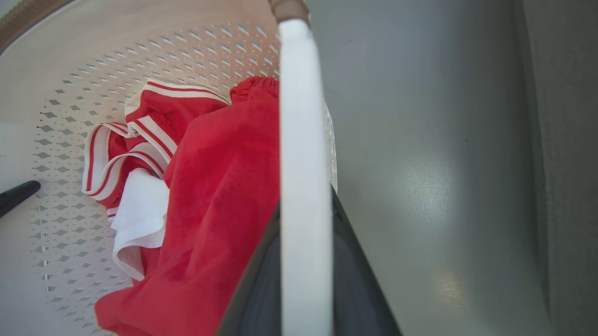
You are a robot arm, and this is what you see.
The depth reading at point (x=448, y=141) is 18.2 centimetres.
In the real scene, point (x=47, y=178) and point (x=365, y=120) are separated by 30.2 centimetres, point to point.
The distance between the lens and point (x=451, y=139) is 18.1 centimetres.
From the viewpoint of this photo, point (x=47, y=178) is 20.5 centimetres away.
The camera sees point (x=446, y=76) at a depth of 18.7 centimetres.
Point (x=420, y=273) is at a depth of 18.3 centimetres.
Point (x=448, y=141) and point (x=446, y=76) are 5.4 centimetres apart.
